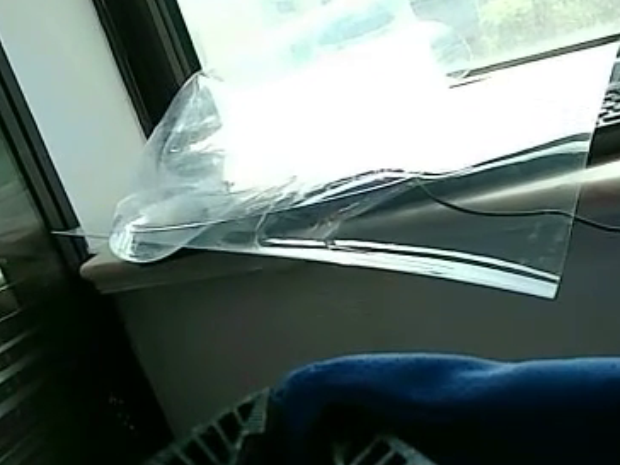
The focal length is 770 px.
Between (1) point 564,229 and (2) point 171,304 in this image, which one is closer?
(1) point 564,229

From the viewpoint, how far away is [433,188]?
52.9cm

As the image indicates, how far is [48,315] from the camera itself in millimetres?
700

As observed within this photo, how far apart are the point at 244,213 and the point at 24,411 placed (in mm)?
257

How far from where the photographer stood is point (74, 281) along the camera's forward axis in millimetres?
734

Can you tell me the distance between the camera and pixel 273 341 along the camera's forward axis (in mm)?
661

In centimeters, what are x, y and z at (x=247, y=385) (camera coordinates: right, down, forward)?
(-5.6, 13.7, 69.0)

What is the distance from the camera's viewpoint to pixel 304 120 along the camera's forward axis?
0.734 m

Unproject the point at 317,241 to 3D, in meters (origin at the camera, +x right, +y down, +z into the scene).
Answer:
(0.006, 0.006, 0.559)

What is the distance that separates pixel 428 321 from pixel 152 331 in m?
0.267

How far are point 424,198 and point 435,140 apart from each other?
0.293 ft

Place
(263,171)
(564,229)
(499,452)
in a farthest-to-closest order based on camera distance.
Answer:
(263,171)
(564,229)
(499,452)

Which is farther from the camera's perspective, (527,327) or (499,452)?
(527,327)

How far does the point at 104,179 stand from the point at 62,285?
0.125 meters

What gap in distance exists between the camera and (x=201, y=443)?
0.360 feet

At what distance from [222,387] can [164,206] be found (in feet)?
0.562

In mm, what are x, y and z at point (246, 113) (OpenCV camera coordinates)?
(-62, -116, 766)

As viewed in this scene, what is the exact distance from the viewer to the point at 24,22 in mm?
748

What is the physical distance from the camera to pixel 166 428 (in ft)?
2.432

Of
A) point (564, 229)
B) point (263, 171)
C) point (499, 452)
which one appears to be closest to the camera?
point (499, 452)

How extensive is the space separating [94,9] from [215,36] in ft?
0.423

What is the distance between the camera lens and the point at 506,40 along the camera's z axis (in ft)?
2.592
